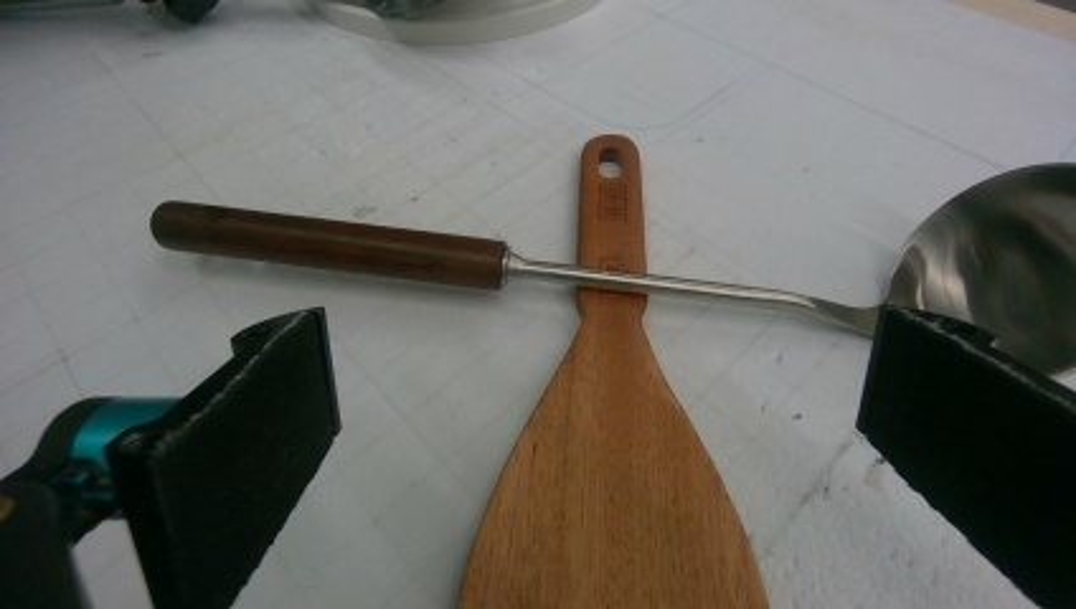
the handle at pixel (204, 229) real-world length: 12.6 centimetres
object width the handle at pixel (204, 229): 1.6 centimetres
